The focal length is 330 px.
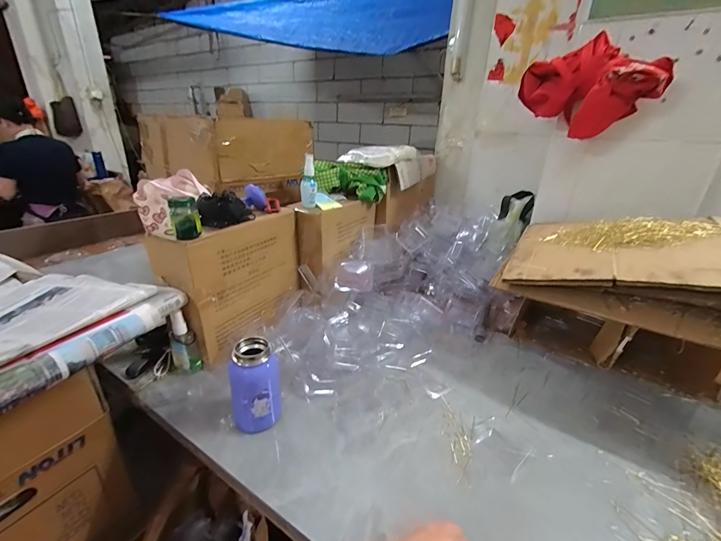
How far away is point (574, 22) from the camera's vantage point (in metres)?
0.898

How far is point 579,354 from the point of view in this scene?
2.541 ft

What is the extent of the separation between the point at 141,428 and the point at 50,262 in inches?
31.80

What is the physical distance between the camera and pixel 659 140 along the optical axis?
0.788 metres

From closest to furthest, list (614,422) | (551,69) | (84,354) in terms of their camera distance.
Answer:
(84,354)
(614,422)
(551,69)

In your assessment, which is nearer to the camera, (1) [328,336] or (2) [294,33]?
(1) [328,336]

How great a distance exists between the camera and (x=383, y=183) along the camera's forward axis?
92.8cm

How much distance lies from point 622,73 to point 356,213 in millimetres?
646

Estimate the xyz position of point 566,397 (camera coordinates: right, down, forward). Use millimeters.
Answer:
(396, 243, 630)

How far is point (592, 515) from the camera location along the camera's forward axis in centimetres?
43.8

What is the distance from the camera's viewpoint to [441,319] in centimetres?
81.4

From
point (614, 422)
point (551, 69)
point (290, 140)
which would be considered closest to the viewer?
point (614, 422)

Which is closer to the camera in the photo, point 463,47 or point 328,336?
point 328,336

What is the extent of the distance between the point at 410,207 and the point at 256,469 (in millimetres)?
849

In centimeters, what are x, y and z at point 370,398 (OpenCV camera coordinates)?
(1.8, 23.5, 60.0)

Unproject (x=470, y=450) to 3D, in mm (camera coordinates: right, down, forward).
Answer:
(172, 283, 514)

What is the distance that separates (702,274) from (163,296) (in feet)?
2.891

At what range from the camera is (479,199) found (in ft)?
3.459

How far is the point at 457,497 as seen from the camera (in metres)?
0.449

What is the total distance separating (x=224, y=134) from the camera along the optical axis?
33.22 inches

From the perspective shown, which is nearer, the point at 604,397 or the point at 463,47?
the point at 604,397

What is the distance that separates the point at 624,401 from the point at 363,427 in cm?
50.9

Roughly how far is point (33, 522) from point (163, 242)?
1.569ft
